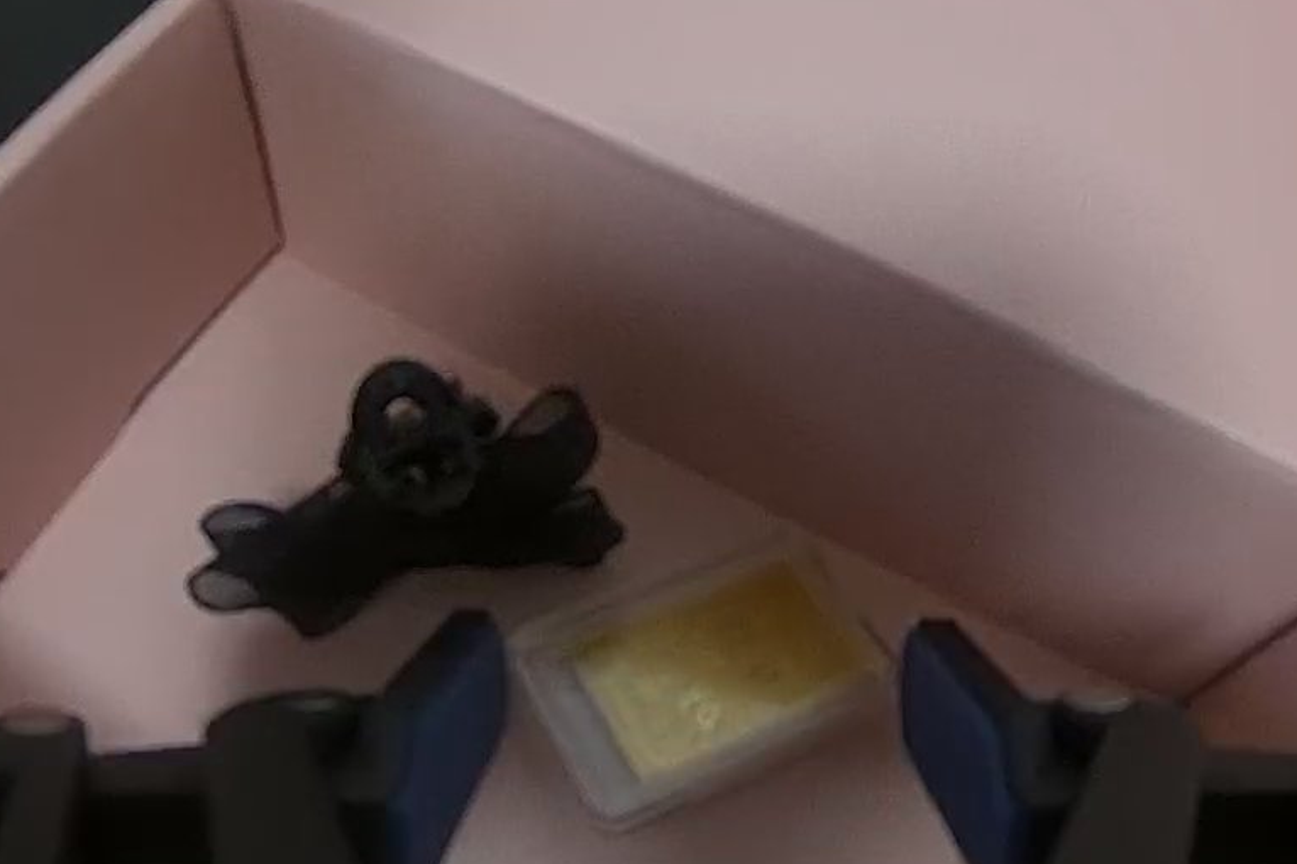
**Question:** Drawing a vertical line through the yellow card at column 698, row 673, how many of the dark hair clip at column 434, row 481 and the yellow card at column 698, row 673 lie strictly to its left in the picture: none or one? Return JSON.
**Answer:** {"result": "one"}

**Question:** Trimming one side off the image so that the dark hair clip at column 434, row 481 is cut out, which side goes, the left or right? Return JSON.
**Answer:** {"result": "left"}

